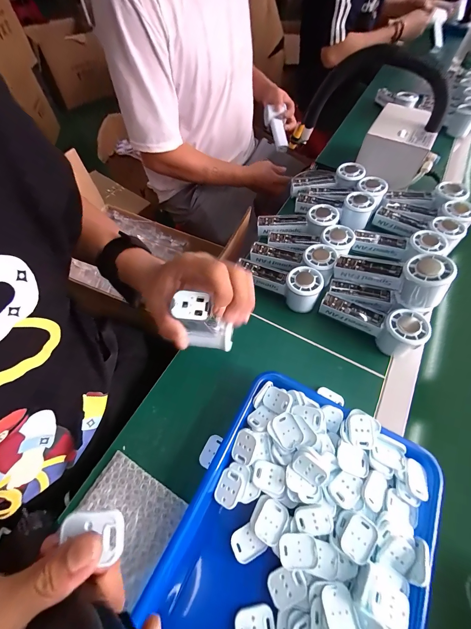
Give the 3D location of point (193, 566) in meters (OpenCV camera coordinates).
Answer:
(-0.046, 0.277, 0.291)

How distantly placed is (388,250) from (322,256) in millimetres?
145

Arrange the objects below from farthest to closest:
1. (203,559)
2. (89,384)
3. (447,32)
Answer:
(447,32) > (89,384) > (203,559)

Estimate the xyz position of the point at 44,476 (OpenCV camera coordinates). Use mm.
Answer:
(-237, 200, 328)

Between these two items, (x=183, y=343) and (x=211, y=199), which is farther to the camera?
(x=211, y=199)

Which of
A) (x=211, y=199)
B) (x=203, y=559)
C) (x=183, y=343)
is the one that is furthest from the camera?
(x=211, y=199)

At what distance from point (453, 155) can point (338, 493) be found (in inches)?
37.45

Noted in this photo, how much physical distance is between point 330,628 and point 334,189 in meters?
0.65

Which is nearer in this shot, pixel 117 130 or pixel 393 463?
pixel 393 463

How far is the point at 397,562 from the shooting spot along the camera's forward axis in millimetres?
277

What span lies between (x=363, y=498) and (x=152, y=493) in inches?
9.80

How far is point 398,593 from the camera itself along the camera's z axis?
0.26 meters

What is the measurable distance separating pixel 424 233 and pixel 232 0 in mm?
705

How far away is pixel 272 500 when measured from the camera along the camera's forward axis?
311 millimetres

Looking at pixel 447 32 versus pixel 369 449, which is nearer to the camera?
pixel 369 449

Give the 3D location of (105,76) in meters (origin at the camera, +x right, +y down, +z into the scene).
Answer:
(-0.992, -1.812, 2.014)

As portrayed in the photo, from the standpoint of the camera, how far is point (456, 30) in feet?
3.29

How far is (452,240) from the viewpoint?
1.506ft

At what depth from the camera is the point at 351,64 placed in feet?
1.84

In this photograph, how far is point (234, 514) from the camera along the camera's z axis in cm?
31.3

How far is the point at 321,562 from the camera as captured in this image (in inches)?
11.00

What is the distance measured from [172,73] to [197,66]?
0.240ft

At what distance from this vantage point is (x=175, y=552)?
29.8 cm
